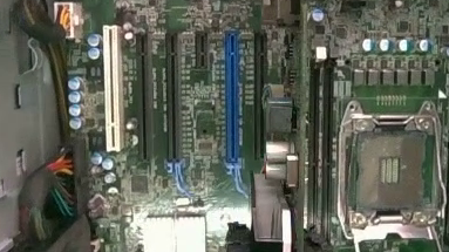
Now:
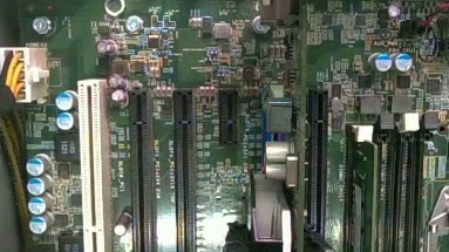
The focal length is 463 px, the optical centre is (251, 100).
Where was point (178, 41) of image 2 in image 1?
[169, 2]
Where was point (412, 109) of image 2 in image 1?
[326, 48]
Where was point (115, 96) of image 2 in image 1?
[127, 36]
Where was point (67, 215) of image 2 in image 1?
[94, 118]
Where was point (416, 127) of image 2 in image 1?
[324, 56]
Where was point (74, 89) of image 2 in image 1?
[100, 33]
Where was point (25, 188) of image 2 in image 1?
[66, 98]
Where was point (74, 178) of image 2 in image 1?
[99, 94]
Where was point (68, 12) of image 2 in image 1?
out of view
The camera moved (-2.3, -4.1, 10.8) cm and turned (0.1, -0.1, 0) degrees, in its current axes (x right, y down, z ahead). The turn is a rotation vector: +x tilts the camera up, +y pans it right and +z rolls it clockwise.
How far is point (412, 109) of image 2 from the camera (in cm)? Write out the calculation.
Match in image 1: (326, 48)
Lens distortion: small
With the camera's turn undone = (326, 48) rotated by (-0.1, 0.1, 0) degrees = (327, 49)
Disparity in x = 327 - 412 = -85 px
Pixels from centre = 327 - 251 = 76 px
Depth = (focal length · move right - pixels from centre · move ahead) / disparity = (463 · (-2.3) - 76 · 10.8) / (-85) = (-1064.9 - 820.8) / (-85) = -1885.7 / (-85) = 22.2 cm
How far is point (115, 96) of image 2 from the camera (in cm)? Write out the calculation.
Match in image 1: (127, 36)
Lens distortion: small
With the camera's turn undone = (127, 36) rotated by (-0.1, 0.1, 0) degrees = (128, 37)
Disparity in y = 37 - 96 = -59 px
Pixels from centre = 37 - 100 = -63 px
Depth = (focal length · move down - pixels from centre · move ahead) / disparity = (463 · (-4.1) - (-63) · 10.8) / (-59) = (-1898.3 - (-680.4)) / (-59) = -1217.9 / (-59) = 20.6 cm
